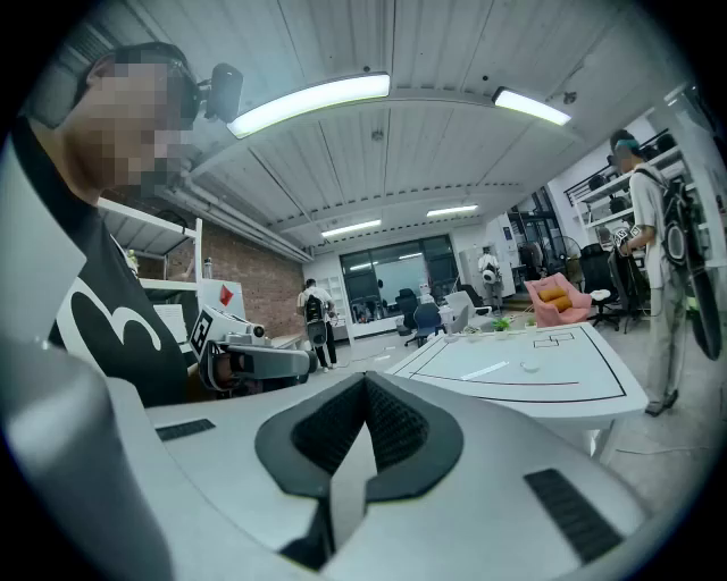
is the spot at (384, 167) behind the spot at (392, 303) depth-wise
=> No.
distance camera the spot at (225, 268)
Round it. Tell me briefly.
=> 207 cm from the camera.
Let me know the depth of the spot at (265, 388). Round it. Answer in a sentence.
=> The depth is 18 cm.
